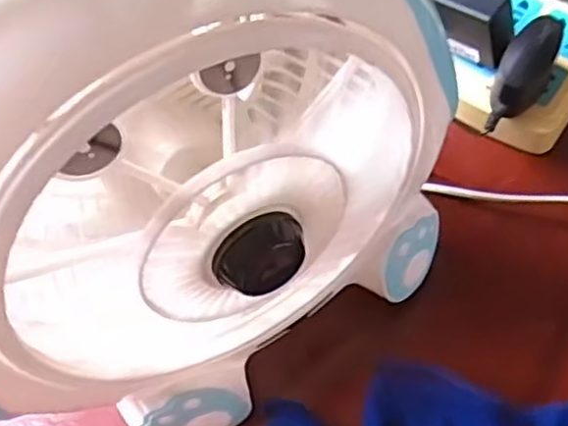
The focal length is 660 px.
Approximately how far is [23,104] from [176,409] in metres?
0.195

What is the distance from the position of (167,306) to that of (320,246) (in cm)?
7.1

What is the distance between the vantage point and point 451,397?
368mm

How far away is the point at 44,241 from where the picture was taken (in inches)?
14.71

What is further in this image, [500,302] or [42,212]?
[500,302]

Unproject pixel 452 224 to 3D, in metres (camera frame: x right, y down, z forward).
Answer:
(0.115, 0.008, 0.440)

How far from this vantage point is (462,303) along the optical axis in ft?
1.413

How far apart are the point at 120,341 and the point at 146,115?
99 millimetres

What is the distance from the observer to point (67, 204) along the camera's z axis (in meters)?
0.378

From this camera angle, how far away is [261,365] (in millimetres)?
440

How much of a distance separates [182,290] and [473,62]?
254mm

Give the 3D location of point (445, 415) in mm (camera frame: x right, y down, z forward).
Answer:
(92, 116, 365)

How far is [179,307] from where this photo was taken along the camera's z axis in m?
0.288

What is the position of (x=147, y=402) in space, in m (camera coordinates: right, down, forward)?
(-0.064, 0.095, 0.354)

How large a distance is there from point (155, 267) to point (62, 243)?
0.133 m

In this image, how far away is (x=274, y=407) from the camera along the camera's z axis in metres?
0.386

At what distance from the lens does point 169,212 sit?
247 mm

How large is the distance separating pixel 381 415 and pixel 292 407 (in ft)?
0.165

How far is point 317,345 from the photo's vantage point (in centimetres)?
44.3
